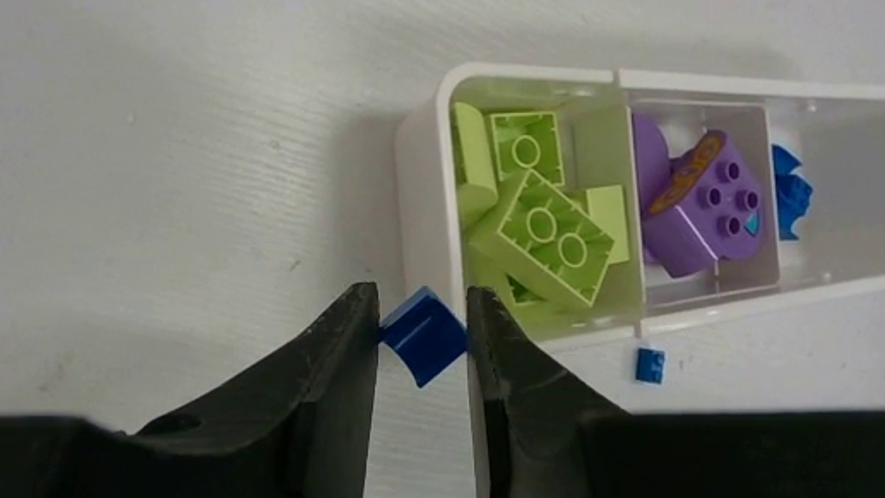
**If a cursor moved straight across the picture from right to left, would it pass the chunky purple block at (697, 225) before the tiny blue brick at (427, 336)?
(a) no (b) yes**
(b) yes

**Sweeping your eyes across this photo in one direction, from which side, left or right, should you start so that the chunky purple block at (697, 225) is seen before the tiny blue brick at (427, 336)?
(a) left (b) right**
(b) right

